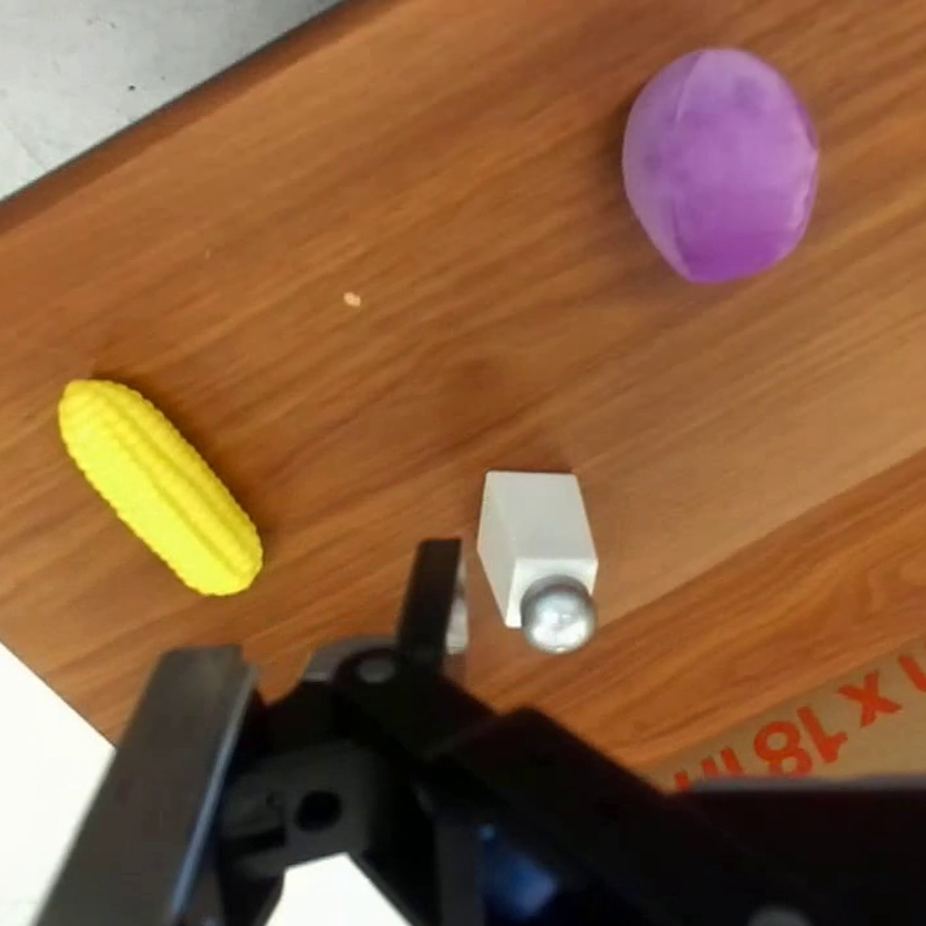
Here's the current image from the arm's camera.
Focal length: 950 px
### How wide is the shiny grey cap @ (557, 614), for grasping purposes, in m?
0.024 m.

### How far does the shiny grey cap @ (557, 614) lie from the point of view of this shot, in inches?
12.2 in.

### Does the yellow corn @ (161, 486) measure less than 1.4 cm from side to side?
No.

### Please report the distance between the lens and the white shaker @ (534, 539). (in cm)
32.6 cm.

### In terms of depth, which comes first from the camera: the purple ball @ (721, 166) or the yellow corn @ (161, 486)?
The purple ball.

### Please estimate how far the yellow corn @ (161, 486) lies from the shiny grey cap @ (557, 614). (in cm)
13.7 cm.

